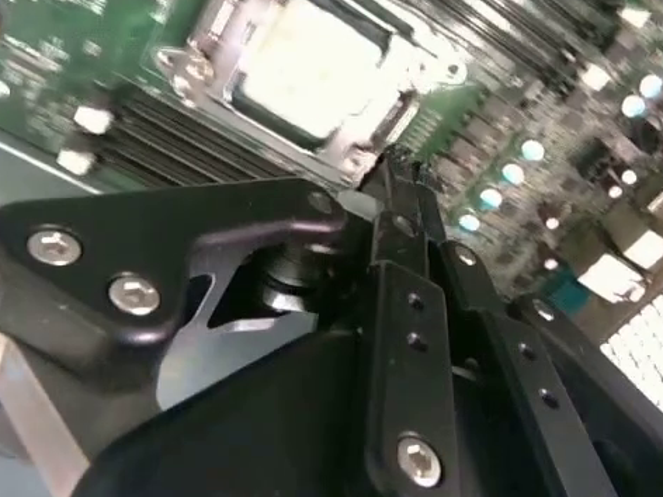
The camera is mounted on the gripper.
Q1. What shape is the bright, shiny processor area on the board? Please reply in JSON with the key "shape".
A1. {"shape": "rectangular"}

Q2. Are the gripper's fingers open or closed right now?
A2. Closed, or nearly so

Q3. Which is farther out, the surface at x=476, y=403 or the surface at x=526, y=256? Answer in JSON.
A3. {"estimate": "surface at x=526, y=256"}

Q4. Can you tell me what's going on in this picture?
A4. A black robotic gripper is held over a green computer circuit board with a bright, square processor area and rows of dark slots.

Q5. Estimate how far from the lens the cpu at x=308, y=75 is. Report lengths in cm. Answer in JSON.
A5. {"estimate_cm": 20.3}

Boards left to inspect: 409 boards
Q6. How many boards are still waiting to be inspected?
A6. There are 409 boards left to inspect.

